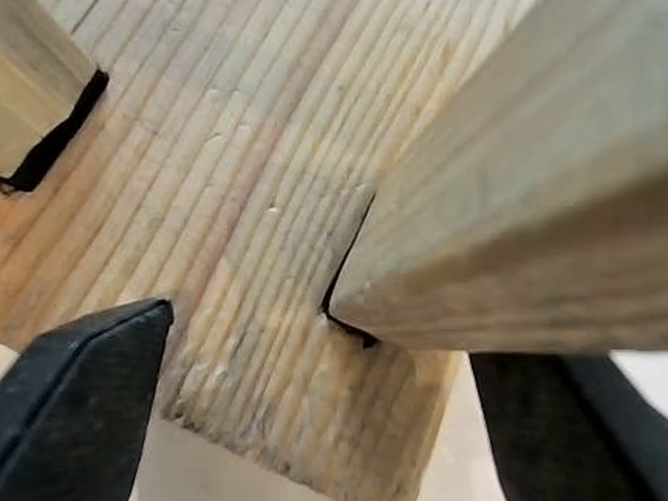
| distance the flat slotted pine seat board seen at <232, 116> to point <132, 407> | 71 mm |
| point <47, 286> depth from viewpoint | 102 mm |
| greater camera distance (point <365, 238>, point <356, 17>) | Point <356, 17> |
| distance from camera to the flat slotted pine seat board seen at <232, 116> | 118 mm |
